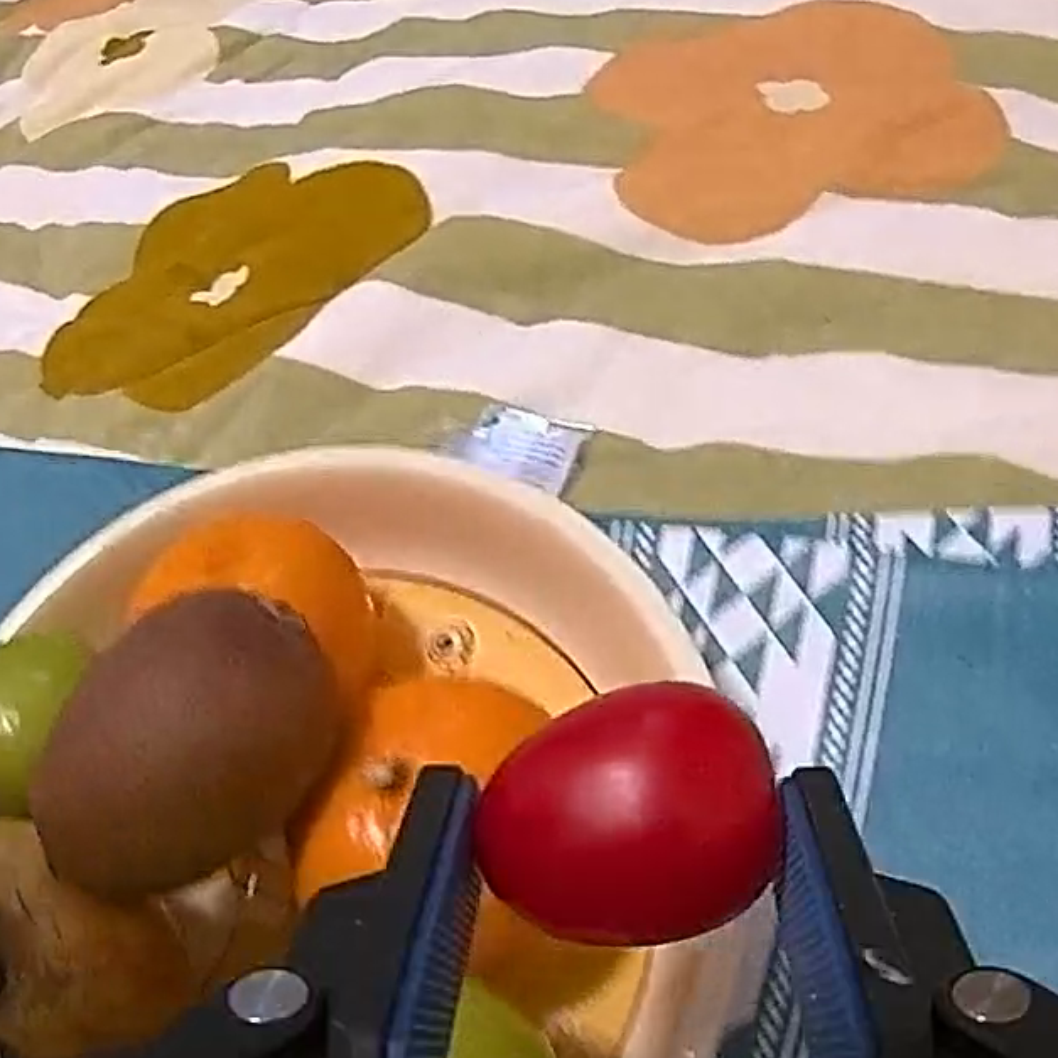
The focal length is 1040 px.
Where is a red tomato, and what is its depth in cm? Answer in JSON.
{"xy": [630, 827], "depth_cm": 10.5}
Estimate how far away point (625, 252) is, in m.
0.60
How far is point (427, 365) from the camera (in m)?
0.57
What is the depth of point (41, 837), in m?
0.16
